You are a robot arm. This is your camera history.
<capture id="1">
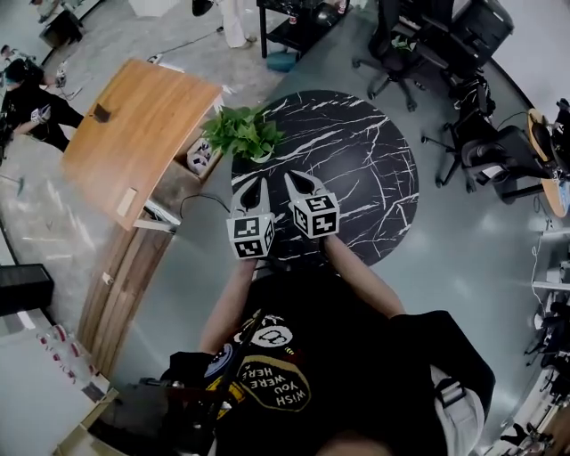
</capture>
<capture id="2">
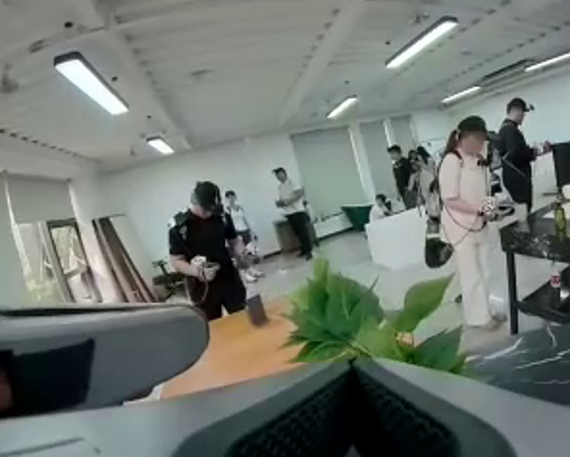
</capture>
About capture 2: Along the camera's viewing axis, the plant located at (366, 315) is 0.4 m out.
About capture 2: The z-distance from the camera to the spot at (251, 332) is 1.5 m.
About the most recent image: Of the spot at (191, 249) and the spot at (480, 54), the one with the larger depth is the spot at (480, 54).
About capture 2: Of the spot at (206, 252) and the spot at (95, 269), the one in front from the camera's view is the spot at (206, 252).
